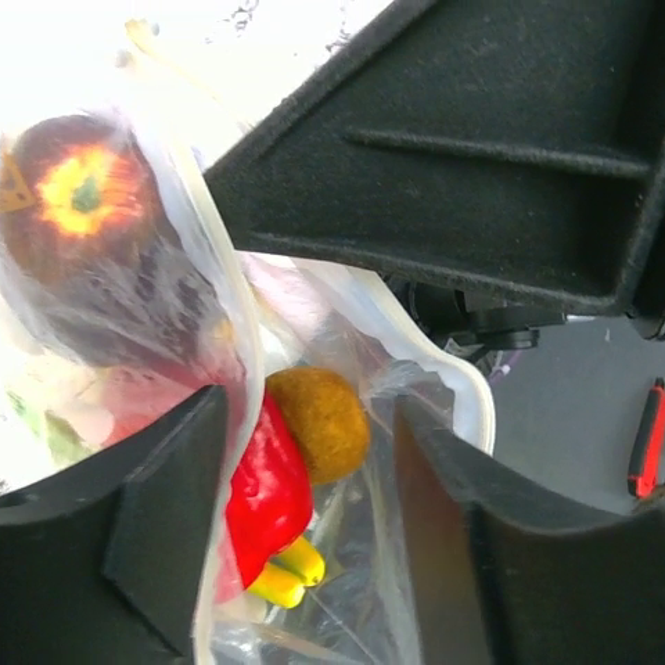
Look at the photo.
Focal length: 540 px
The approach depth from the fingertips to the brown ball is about three centimetres.
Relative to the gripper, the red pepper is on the left.
